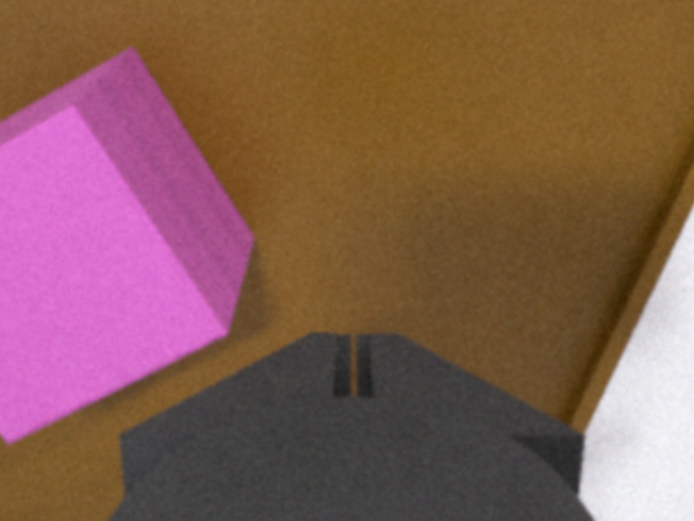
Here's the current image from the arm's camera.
Query: Find the real distance, not the image one, between the tray seen at (326, 48) and the cube seen at (62, 249). Measure in inches. Roughly is fine.
Result: 3 in
Query: What depth would a depth sensor at the camera report for the spot at (58, 465) (inches)? Roughly is fine.
Result: 12 in
Query: Using depth, how far is the spot at (58, 465) from the spot at (444, 169) (inches)? Roughly is fine.
Result: 6 in
Query: The cube seen at (62, 249) further away than the tray seen at (326, 48)?
Result: No
Query: Relative to the camera, is the spot at (208, 331) nearer than the spot at (444, 169)?
Result: Yes
